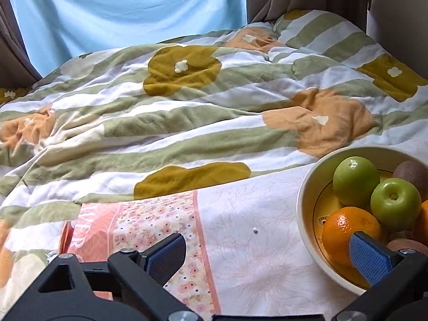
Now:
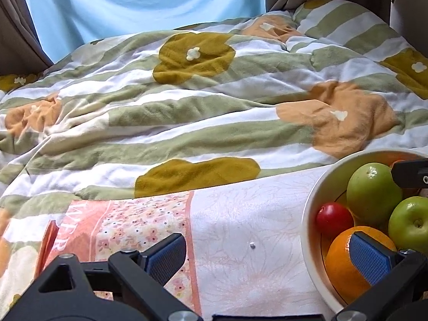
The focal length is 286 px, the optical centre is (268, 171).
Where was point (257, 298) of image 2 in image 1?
[263, 273]
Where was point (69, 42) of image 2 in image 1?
[57, 56]
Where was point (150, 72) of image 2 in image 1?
[140, 84]
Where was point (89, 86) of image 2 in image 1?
[81, 99]
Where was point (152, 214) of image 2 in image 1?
[163, 210]
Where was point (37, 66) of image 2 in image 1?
[26, 80]
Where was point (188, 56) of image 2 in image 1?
[176, 69]
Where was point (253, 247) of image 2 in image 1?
[256, 232]
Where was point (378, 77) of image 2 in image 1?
[356, 83]
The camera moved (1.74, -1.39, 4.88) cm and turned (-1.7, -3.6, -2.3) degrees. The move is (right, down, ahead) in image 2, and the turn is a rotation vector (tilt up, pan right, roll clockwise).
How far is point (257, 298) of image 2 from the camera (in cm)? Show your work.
In image 1: (263, 273)
Lens distortion: too large to triangulate
Estimated depth: about 22.5 cm
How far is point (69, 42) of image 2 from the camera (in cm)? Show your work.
In image 1: (57, 56)
Lens distortion: too large to triangulate
Estimated depth: about 107.4 cm
